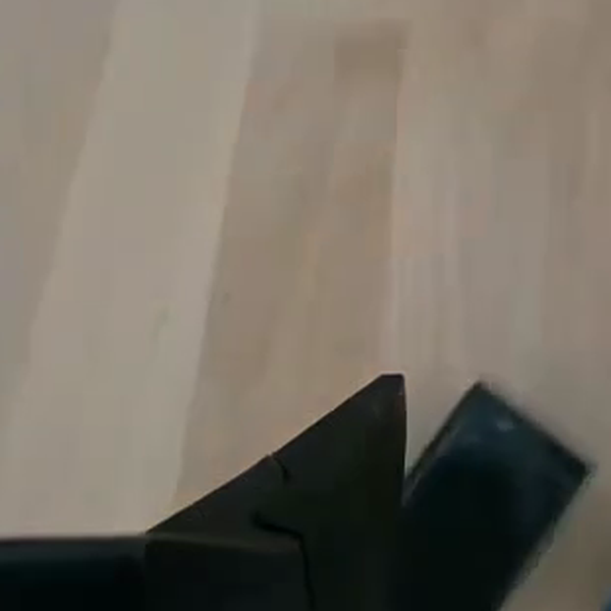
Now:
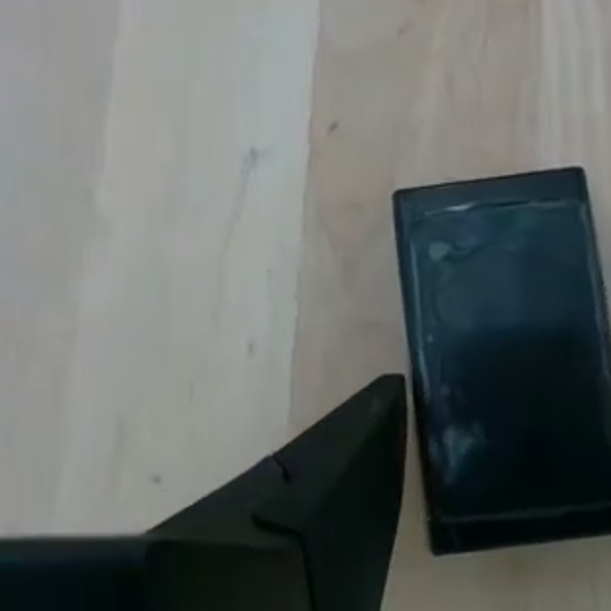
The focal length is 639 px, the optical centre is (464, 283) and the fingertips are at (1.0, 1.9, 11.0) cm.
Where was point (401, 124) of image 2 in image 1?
[281, 294]
